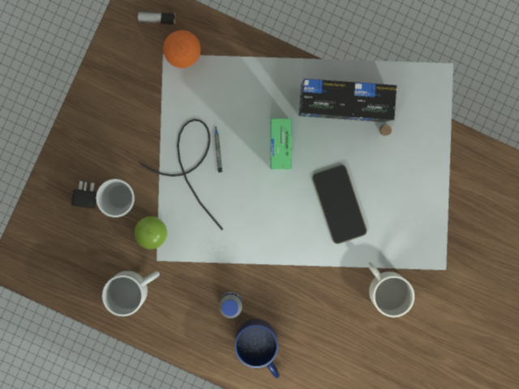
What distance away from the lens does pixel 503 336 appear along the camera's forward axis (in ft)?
9.434

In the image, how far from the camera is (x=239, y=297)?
9.300 feet

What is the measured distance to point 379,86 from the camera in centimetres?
265.0

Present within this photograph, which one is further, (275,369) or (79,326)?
(79,326)

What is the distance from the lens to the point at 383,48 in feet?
11.501

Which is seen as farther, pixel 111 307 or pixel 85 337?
pixel 85 337

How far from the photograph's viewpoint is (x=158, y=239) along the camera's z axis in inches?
110.91

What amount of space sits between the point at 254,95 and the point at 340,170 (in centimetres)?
21.9

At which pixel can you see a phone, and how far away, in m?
(339, 204), 2.859 m

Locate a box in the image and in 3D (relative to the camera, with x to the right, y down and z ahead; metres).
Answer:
(347, 100), at (0.155, -0.165, 2.650)

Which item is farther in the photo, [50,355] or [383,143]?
[50,355]

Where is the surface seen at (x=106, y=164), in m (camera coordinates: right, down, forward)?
(-0.292, -0.057, 2.865)

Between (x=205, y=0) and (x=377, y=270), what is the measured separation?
993 millimetres

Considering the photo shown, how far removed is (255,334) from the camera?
2.871 metres

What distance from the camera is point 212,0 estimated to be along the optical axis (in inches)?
137.87

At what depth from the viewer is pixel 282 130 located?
2.696 metres

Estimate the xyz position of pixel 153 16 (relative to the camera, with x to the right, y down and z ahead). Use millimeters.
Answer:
(-200, -336, 2836)

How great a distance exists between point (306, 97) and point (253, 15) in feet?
2.931

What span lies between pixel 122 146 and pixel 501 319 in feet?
2.615
